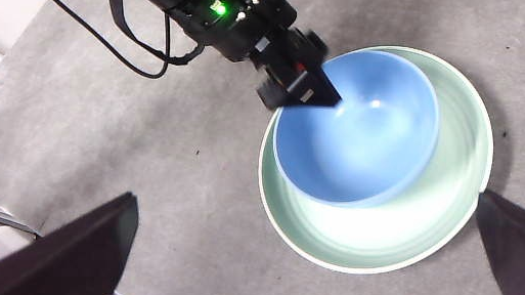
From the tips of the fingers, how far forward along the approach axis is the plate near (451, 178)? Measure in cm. 20.9 centimeters
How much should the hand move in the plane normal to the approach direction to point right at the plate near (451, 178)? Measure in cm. 11.3 centimeters right, 12.0 centimeters down
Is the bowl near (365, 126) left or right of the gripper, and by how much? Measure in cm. 5.2 centimeters right
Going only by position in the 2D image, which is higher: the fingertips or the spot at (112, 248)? The fingertips
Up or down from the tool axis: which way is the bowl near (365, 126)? Down
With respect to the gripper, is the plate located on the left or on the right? Right
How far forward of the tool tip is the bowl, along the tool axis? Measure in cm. 26.9 centimeters
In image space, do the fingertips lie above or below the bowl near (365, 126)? Below
